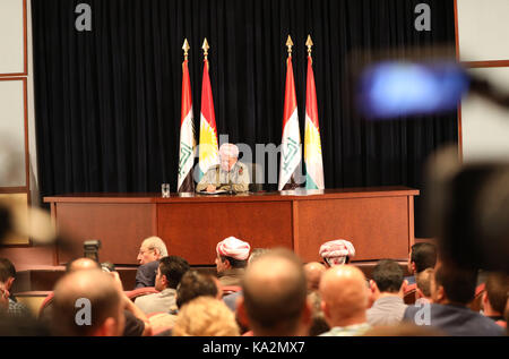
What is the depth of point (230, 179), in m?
13.148
